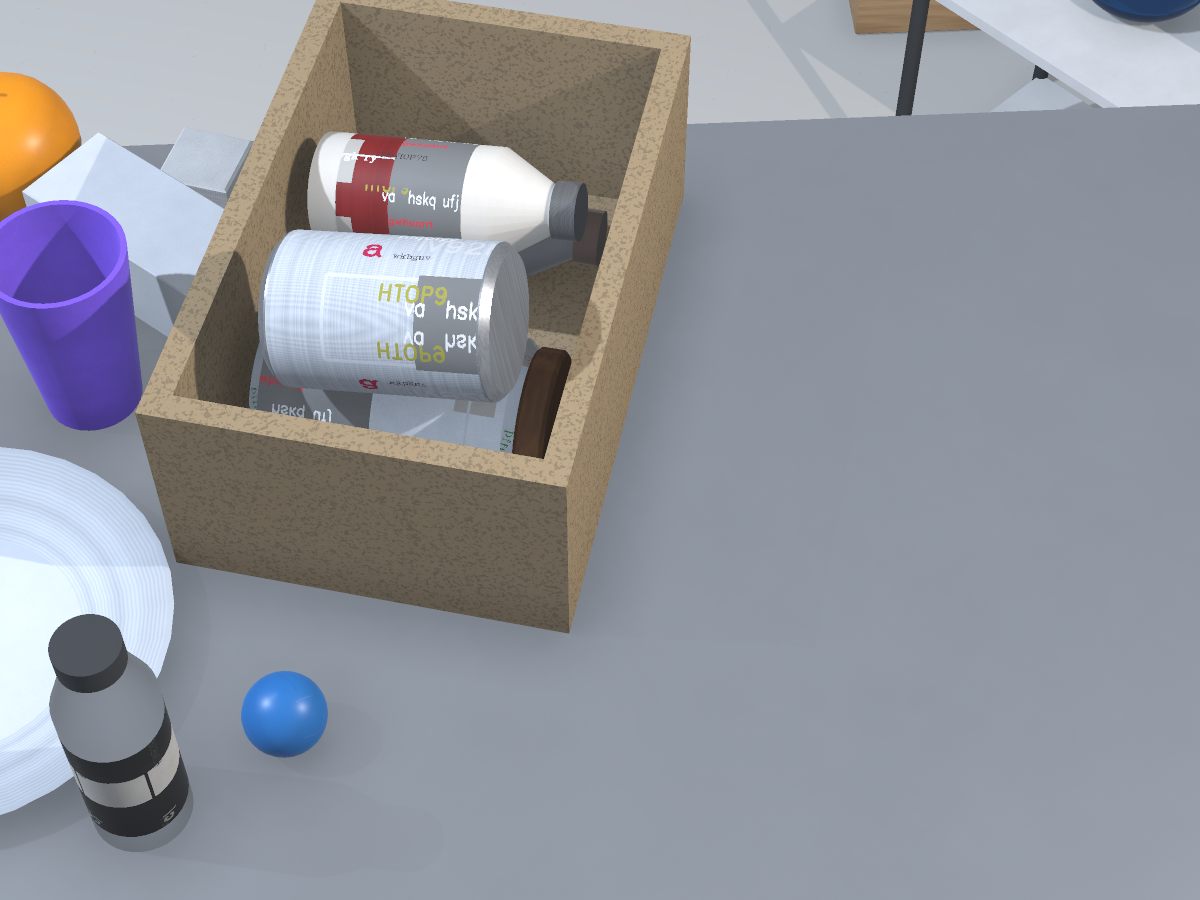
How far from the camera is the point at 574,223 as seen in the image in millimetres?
1078

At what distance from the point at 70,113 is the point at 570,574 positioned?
41.1 centimetres

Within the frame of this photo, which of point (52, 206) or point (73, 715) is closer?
point (73, 715)

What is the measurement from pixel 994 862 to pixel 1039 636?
0.125m

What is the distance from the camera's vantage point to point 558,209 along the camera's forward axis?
1.077 metres

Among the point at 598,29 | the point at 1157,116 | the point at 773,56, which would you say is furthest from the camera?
the point at 773,56

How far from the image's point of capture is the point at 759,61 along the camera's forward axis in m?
2.615

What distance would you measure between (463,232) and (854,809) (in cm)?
34.5

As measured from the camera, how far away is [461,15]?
1130 millimetres

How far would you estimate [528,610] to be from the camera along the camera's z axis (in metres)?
1.030

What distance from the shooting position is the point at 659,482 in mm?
1094

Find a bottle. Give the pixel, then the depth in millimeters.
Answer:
(438,191), 1075 millimeters

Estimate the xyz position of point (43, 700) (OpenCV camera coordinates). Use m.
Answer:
(-0.263, 0.118, 1.011)

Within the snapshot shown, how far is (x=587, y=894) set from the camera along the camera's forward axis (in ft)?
3.136

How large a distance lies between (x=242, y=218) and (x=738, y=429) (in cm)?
27.6

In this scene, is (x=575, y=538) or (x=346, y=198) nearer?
(x=575, y=538)

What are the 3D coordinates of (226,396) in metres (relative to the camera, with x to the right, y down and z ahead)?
(-0.184, -0.026, 1.055)

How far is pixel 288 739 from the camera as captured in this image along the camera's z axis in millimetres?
972
